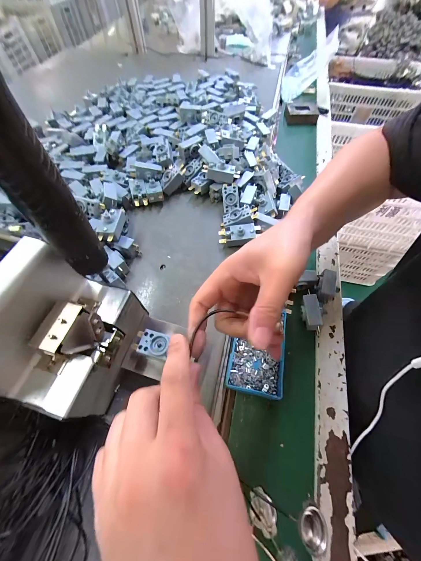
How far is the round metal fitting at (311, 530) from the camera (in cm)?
18.0
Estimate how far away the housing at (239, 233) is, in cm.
35.1
